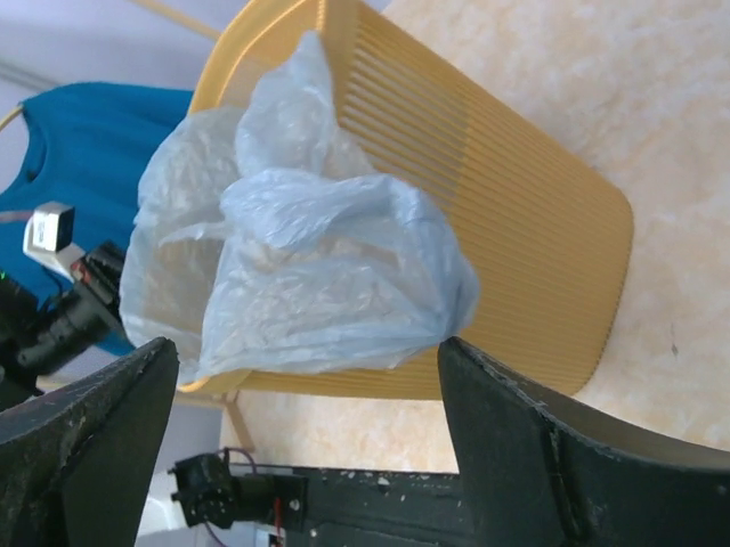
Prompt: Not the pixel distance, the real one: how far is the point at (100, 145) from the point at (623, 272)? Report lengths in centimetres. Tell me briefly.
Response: roughly 68.9 cm

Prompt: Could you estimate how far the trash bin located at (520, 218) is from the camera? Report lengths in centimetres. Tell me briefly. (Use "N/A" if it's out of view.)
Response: Maybe 31.0 cm.

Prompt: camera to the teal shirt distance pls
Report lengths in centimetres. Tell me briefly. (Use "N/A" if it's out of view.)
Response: Somewhere near 69.9 cm.

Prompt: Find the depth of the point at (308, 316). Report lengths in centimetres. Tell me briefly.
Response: Its depth is about 14.4 cm.

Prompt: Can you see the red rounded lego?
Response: nope

